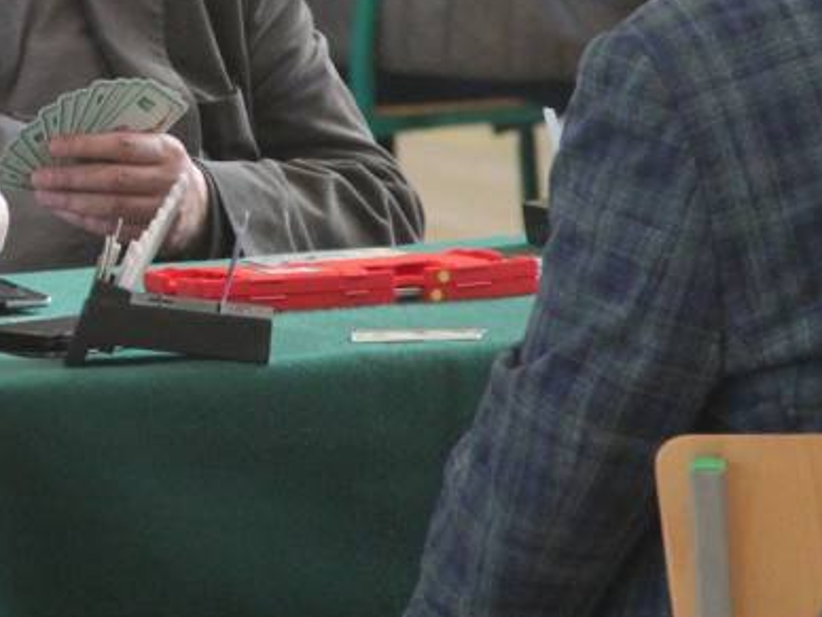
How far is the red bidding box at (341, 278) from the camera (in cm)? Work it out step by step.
Edges: (148, 293), (539, 268)
True size: about 29.6 cm
Size in the image = sqrt((539 - 148)^2 + (293 - 268)^2) = 392 px
Focal length: about 5220 px
Distance = focal length * true size / size in the image = 5220 * 29.6 / 392 = 394.2 cm
